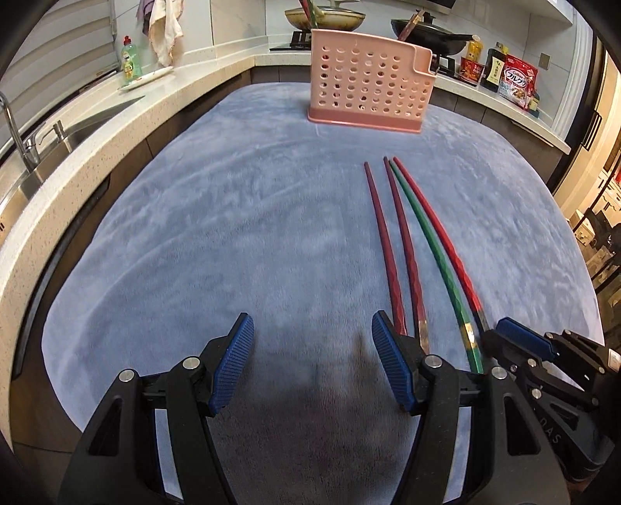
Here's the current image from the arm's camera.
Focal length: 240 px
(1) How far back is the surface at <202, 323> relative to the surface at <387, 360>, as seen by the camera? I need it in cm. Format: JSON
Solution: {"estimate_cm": 5.3}
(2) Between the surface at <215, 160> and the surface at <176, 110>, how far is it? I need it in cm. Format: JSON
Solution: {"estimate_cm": 21.0}
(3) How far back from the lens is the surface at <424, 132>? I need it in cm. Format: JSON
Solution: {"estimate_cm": 33.1}
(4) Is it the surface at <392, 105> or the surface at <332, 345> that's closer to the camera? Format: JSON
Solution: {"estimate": "surface at <332, 345>"}
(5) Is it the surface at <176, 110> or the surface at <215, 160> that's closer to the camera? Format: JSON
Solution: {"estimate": "surface at <215, 160>"}
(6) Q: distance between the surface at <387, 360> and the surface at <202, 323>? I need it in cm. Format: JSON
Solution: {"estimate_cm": 11.8}
